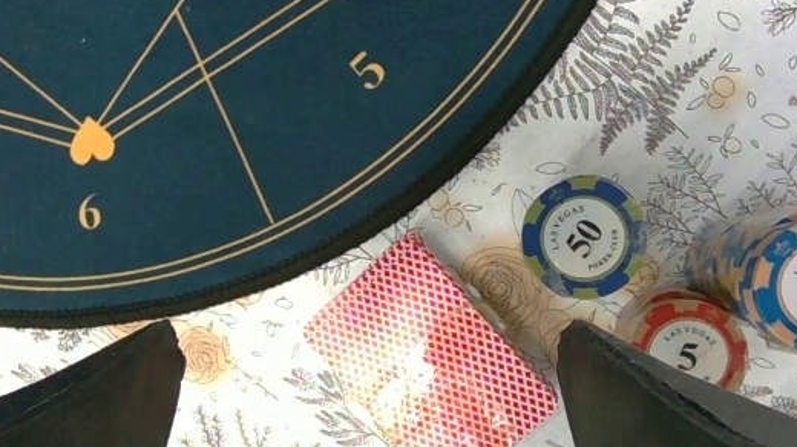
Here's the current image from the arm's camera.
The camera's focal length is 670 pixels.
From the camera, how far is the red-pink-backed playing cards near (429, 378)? 274 mm.
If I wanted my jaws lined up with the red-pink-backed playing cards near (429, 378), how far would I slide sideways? Right: 25 mm.
